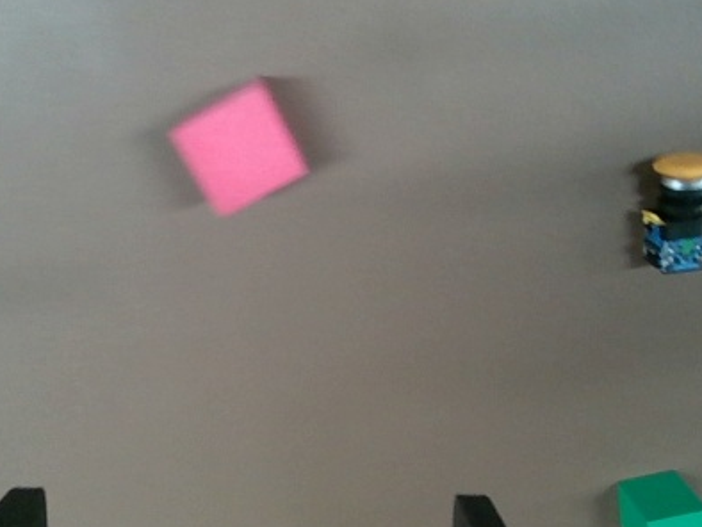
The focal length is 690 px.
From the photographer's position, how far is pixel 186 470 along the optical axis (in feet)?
1.800

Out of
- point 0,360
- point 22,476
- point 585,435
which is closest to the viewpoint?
point 0,360

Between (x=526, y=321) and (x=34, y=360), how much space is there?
37.3 centimetres

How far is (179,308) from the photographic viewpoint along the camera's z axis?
500 millimetres

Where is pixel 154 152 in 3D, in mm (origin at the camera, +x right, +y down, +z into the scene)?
(-134, -75, 459)

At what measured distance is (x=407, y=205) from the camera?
493 mm

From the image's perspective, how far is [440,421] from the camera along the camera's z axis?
558mm

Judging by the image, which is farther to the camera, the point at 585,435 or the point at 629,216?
the point at 585,435

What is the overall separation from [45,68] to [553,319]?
1.322 feet

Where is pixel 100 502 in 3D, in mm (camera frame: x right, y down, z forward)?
(-207, 198, 551)

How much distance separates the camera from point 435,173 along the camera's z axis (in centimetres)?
48.7

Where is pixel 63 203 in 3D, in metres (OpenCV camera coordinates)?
(-0.200, -0.042, 0.464)

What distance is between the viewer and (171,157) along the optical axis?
462 mm

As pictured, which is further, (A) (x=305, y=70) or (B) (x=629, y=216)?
(B) (x=629, y=216)

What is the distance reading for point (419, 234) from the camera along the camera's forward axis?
50.1cm

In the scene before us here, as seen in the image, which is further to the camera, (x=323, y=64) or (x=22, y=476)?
(x=22, y=476)

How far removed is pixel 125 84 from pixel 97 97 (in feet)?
0.069

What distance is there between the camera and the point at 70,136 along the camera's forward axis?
44.9 cm

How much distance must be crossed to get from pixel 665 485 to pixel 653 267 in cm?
19.0

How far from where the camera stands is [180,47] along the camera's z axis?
43.8cm

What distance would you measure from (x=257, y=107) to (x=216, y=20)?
79mm

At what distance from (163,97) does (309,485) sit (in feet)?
1.076

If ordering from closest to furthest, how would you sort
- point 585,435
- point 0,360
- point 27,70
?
1. point 27,70
2. point 0,360
3. point 585,435
